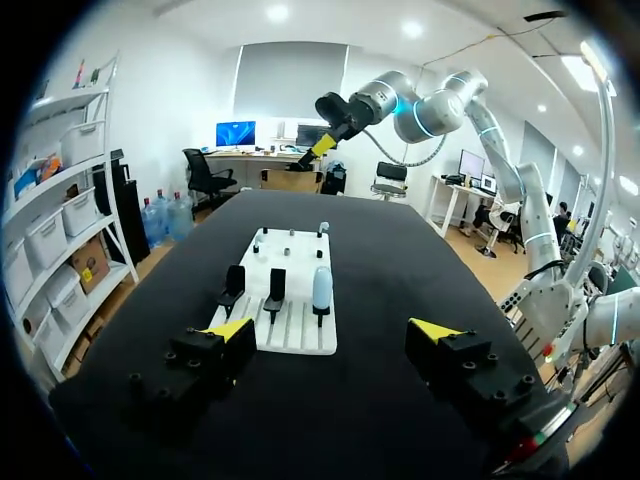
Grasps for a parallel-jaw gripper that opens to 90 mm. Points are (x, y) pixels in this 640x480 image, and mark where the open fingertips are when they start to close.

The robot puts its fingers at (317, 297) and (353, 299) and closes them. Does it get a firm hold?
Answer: No

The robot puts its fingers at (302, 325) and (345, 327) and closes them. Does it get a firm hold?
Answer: No

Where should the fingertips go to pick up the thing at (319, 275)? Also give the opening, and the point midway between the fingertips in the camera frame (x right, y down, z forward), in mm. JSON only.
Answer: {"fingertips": [[303, 295], [339, 298]], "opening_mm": 44, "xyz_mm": [-10, 65, 251]}

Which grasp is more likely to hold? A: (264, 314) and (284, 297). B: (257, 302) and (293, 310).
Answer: B

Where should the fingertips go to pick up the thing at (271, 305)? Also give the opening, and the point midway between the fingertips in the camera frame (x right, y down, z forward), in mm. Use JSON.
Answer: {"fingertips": [[260, 299], [291, 302]], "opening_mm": 42, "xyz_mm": [-72, 76, 266]}

